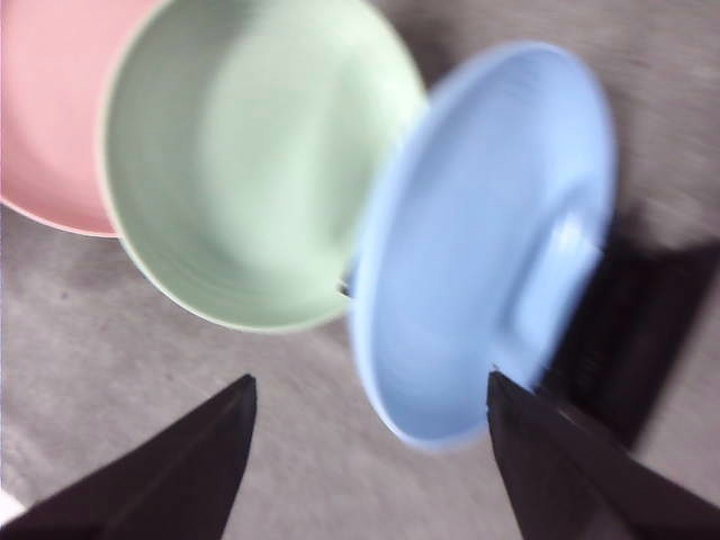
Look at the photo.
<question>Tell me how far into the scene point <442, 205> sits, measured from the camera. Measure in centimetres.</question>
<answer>24.3 centimetres</answer>
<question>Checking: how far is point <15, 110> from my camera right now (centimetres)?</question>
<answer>31.8 centimetres</answer>
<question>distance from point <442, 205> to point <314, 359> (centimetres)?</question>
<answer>16.6 centimetres</answer>
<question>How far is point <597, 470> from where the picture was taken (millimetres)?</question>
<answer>78 millimetres</answer>
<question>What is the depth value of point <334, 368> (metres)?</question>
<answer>0.354 metres</answer>
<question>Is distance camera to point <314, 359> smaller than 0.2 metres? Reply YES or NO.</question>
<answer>NO</answer>
